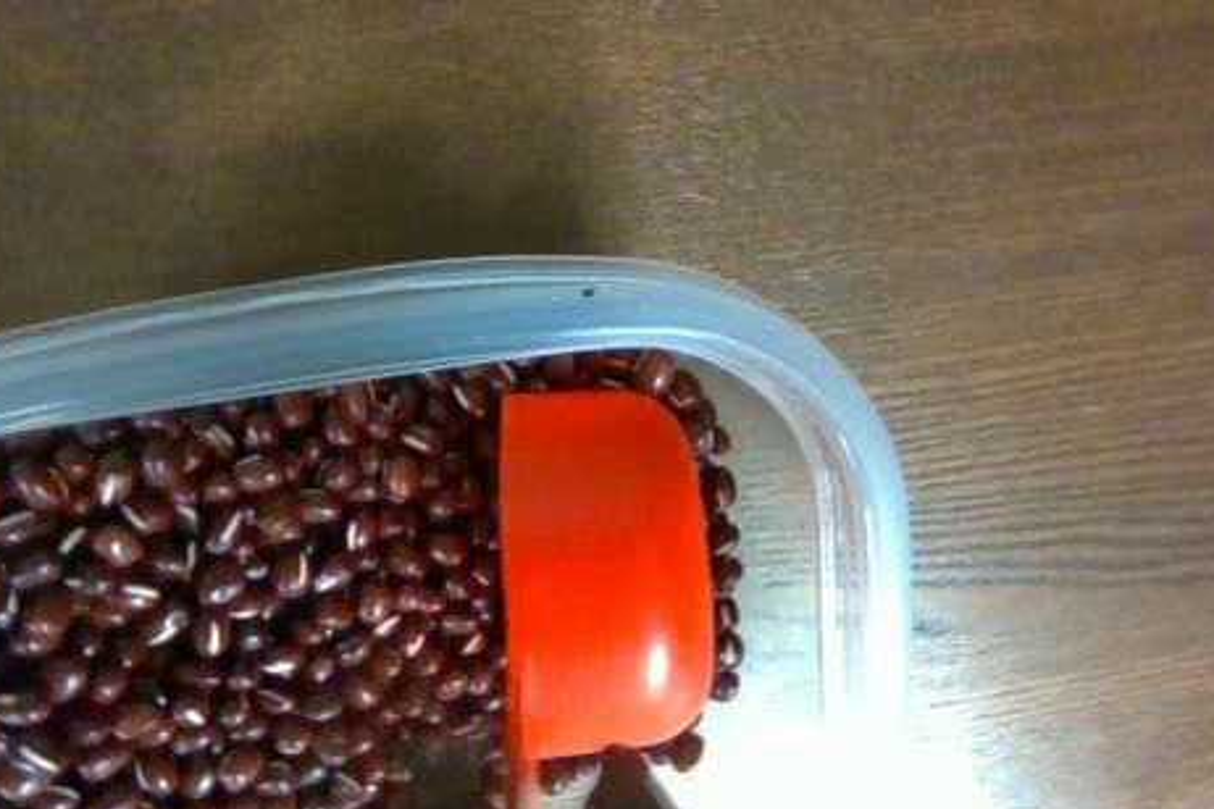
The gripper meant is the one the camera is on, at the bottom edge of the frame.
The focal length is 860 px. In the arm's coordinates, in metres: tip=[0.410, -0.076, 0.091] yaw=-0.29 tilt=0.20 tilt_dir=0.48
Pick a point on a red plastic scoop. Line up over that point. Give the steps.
Red plastic scoop: at (600, 508)
Going straight down, the gripper lands at: (501, 589)
Offset right in the picture ≈ 0.013 m
Offset up in the picture ≈ 0.019 m
Picture right, in the arm's axes = (cos(yaw), sin(yaw)) = (cos(-0.29), sin(-0.29)) = (0.958, -0.286)
Picture up, in the arm's axes = (-sin(yaw), cos(yaw)) = (0.286, 0.958)
Move = offset right × picture right + offset up × picture up = 0.013 × (0.958, -0.286) + 0.019 × (0.286, 0.958) = (0.018, 0.014) m
Goal = tip + move = (0.410, -0.076) + (0.018, 0.014) = (0.428, -0.062) m
Length of the move = √(0.018² + 0.014²) = 0.023 m
Already lined up (within 0.02 m)? 0.023 ≥ 0.02, so no
